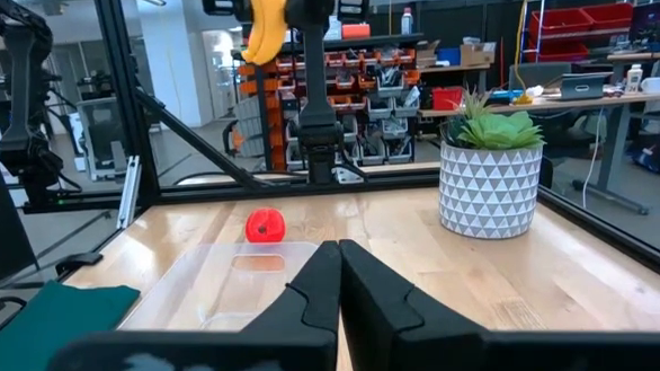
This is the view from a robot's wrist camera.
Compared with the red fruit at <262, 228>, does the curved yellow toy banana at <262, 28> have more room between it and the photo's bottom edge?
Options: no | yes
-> yes
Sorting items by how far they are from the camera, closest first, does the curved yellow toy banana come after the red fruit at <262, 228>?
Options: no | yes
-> no
